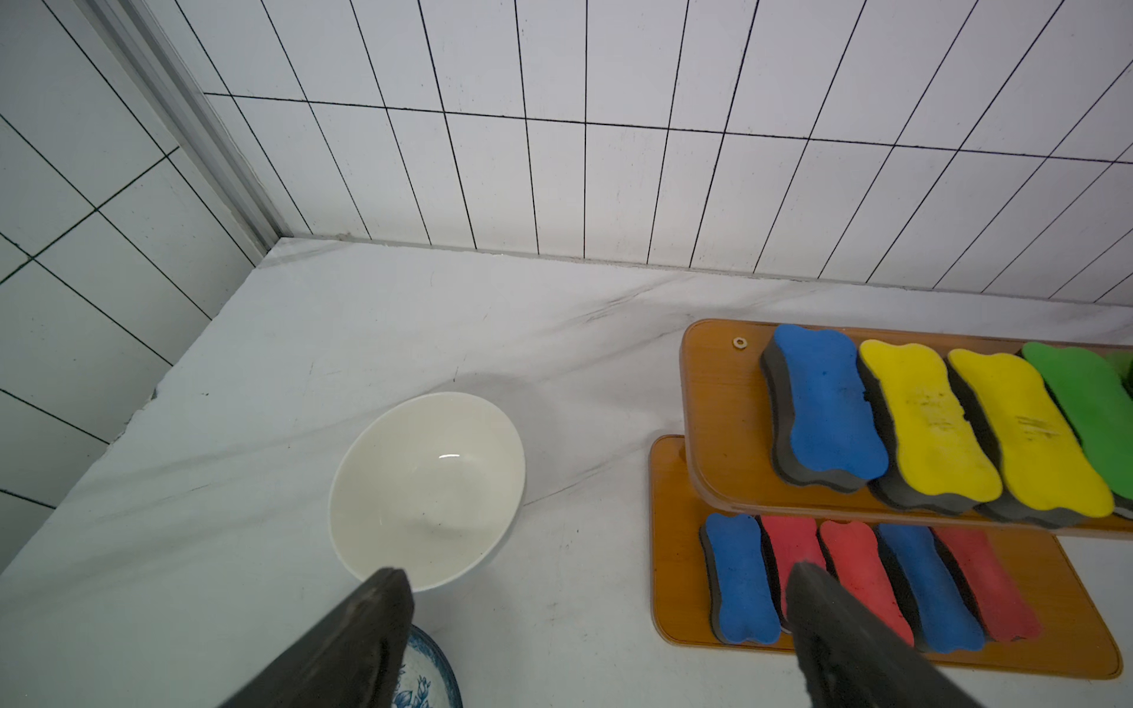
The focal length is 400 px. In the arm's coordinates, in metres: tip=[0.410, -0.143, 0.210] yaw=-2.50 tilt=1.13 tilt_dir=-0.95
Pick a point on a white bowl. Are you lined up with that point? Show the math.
White bowl: pixel (429, 485)
Going straight down, the gripper lands at: (569, 645)
Offset right in the picture ≈ -0.107 m
Offset up in the picture ≈ 0.091 m
Picture right, in the arm's axes = (cos(yaw), sin(yaw)) = (cos(-2.50), sin(-2.50)) = (-0.801, -0.598)
Picture up, in the arm's axes = (-sin(yaw), cos(yaw)) = (0.598, -0.801)
Move = offset right * picture right + offset up * picture up = -0.107 * (-0.801, -0.598) + 0.091 * (0.598, -0.801) = (0.140, -0.009) m
Goal = tip + move = (0.410, -0.143) + (0.140, -0.009) = (0.550, -0.152) m
Distance to move = sqrt(0.140^2 + (-0.009)^2) = 0.140 m
Lined up (within 0.02 m)? 0.140 >= 0.02, so no
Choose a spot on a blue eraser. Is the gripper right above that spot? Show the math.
Blue eraser: pixel (827, 405)
Going straight down, the gripper lands at: (569, 645)
Offset right in the picture ≈ 0.102 m
Offset up in the picture ≈ 0.068 m
Picture right, in the arm's axes = (cos(yaw), sin(yaw)) = (cos(-2.50), sin(-2.50)) = (-0.801, -0.598)
Picture up, in the arm's axes = (-sin(yaw), cos(yaw)) = (0.598, -0.801)
Move = offset right * picture right + offset up * picture up = 0.102 * (-0.801, -0.598) + 0.068 * (0.598, -0.801) = (-0.041, -0.115) m
Goal = tip + move = (0.410, -0.143) + (-0.041, -0.115) = (0.369, -0.258) m
Distance to move = sqrt((-0.041)^2 + (-0.115)^2) = 0.122 m
Lined up (within 0.02 m)? 0.122 >= 0.02, so no
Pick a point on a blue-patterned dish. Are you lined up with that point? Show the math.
Blue-patterned dish: pixel (429, 674)
Going straight down, the gripper lands at: (569, 645)
Offset right in the picture ≈ -0.078 m
Offset up in the picture ≈ -0.014 m
Picture right, in the arm's axes = (cos(yaw), sin(yaw)) = (cos(-2.50), sin(-2.50)) = (-0.801, -0.598)
Picture up, in the arm's axes = (-sin(yaw), cos(yaw)) = (0.598, -0.801)
Move = offset right * picture right + offset up * picture up = -0.078 * (-0.801, -0.598) + (-0.014) * (0.598, -0.801) = (0.054, 0.058) m
Goal = tip + move = (0.410, -0.143) + (0.054, 0.058) = (0.464, -0.085) m
Distance to move = sqrt(0.054^2 + 0.058^2) = 0.079 m
Lined up (within 0.02 m)? 0.079 >= 0.02, so no
